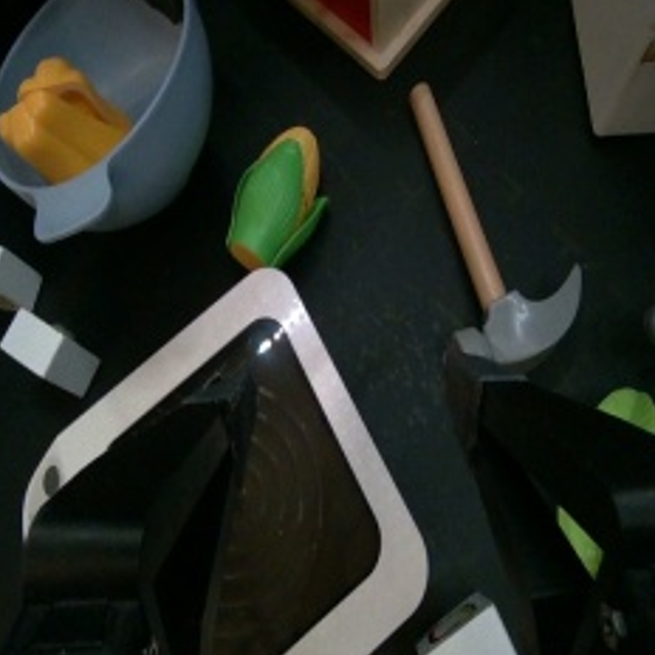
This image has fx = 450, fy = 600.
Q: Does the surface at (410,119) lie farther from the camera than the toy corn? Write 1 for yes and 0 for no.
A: 1
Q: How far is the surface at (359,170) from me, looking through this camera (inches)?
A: 12.3
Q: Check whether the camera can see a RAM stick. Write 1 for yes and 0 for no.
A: 0
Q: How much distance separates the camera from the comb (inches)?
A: Not visible.
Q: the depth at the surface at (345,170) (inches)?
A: 12.4
